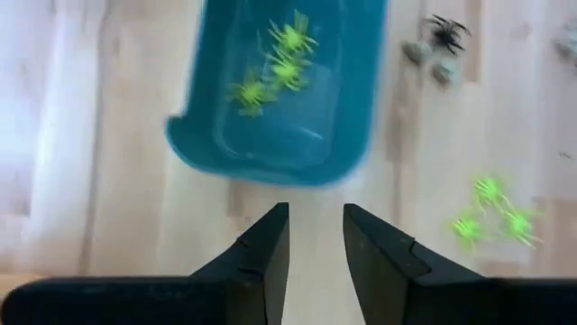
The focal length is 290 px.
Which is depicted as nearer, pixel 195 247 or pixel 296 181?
pixel 296 181

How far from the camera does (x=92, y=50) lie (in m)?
0.20

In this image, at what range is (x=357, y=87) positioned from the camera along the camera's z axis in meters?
0.17

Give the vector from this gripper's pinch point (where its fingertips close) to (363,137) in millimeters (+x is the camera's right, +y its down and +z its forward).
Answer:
(27, -33, 39)

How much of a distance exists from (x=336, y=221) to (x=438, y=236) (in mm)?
73

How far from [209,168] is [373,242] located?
0.305 ft

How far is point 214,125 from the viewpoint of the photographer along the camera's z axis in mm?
195

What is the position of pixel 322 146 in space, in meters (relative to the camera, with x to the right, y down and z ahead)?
(0.021, -0.013, 0.199)

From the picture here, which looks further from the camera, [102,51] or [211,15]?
[102,51]

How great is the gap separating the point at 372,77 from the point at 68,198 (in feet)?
0.69

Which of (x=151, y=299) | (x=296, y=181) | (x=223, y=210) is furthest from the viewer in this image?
(x=223, y=210)

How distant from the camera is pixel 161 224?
197 millimetres

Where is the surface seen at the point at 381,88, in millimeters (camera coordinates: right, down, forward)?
(65, -55, 210)

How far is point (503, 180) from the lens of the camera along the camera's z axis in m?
0.21

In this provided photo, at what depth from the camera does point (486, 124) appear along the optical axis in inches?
8.30

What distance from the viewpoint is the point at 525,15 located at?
0.714 feet

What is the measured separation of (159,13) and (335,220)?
0.19 metres

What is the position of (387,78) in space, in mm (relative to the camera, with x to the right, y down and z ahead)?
(69, -63, 210)

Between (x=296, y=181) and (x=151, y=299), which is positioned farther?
(x=296, y=181)

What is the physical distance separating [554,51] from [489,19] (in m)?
0.05

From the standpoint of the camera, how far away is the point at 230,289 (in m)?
0.04

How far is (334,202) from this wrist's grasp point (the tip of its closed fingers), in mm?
96

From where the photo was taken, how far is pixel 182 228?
198mm

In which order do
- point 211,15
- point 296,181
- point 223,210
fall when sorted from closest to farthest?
point 296,181
point 211,15
point 223,210

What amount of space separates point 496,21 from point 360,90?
0.14 meters

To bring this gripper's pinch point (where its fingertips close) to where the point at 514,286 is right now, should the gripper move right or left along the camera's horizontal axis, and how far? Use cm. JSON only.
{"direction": "right", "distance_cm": 1.7}

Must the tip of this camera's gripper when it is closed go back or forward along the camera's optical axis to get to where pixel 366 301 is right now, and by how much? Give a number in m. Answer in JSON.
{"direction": "back", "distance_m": 0.027}
